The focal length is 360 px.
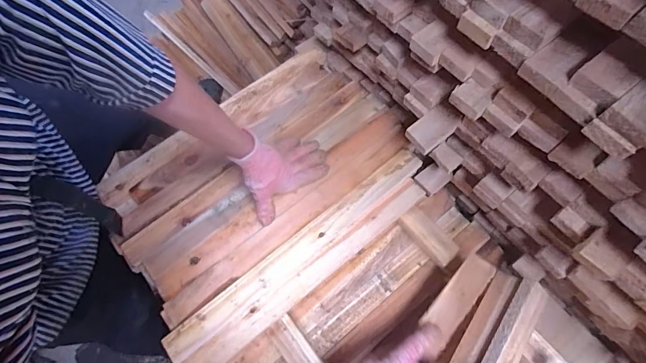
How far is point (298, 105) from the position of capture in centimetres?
68.4

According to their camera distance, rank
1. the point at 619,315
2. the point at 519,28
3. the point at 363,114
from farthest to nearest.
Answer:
the point at 363,114 > the point at 619,315 > the point at 519,28

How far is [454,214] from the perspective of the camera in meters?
0.653

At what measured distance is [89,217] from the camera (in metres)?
0.478

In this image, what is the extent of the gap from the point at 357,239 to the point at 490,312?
225mm

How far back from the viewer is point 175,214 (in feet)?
1.956

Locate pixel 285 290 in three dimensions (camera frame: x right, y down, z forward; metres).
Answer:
(-0.058, 0.170, 0.553)

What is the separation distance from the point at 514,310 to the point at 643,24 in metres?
0.383

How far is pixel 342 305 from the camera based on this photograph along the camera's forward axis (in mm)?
599

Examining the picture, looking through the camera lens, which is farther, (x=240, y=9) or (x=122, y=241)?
(x=240, y=9)

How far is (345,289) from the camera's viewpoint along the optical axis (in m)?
0.610

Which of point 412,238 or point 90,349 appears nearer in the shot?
point 412,238

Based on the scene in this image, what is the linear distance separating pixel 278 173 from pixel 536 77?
1.167 feet

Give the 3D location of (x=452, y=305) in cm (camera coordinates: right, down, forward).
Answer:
(19.0, 18.1, 52.0)

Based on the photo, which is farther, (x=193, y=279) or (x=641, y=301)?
(x=193, y=279)

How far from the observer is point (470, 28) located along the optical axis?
381 mm

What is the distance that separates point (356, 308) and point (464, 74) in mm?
397

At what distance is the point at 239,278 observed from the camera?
1.803 ft

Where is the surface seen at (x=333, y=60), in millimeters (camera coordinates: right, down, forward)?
(22, -245, 721)

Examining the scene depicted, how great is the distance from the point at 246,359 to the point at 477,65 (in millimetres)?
548

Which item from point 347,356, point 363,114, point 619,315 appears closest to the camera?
point 619,315

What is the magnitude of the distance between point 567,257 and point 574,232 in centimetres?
7.1

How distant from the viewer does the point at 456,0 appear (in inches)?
15.37
